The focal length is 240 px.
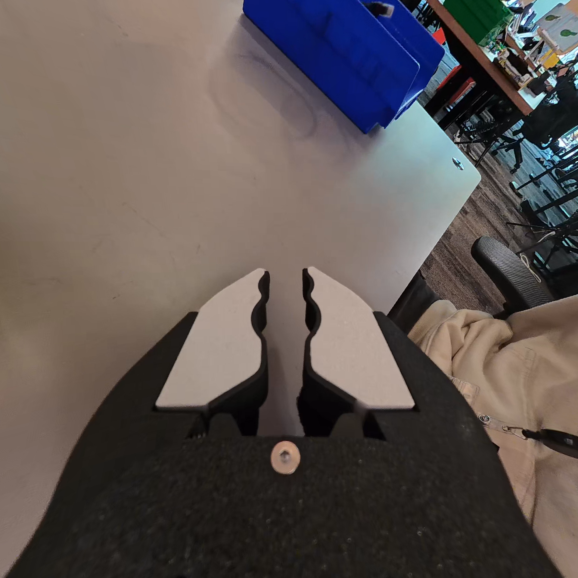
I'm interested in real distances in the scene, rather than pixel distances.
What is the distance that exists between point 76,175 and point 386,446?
0.788 ft

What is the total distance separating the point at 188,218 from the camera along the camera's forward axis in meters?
0.198

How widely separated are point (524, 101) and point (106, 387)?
6.095 ft

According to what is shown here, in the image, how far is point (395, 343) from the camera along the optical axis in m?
0.080

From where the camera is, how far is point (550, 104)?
8.825 ft

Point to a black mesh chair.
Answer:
(506, 275)

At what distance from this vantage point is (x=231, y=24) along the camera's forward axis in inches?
13.61

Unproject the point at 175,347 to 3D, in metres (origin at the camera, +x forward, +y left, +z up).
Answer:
(0.079, 0.037, -0.019)

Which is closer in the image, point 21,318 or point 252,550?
point 252,550

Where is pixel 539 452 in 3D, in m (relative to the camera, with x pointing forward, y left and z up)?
(0.218, -0.225, -0.147)

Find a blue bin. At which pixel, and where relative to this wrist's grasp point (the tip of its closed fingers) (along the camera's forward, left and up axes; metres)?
(347, 56), offset (0.192, -0.082, 0.312)

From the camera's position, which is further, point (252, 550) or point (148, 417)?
point (148, 417)

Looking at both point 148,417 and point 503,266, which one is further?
point 503,266

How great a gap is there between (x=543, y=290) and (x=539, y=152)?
5647 millimetres

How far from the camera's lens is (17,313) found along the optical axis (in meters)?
0.131

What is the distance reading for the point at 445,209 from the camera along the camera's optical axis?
0.419m

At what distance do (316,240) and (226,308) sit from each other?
176mm

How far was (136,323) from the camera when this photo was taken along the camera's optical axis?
15.4cm

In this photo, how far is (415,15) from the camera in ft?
9.658

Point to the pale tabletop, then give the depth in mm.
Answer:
(131, 162), 195 mm
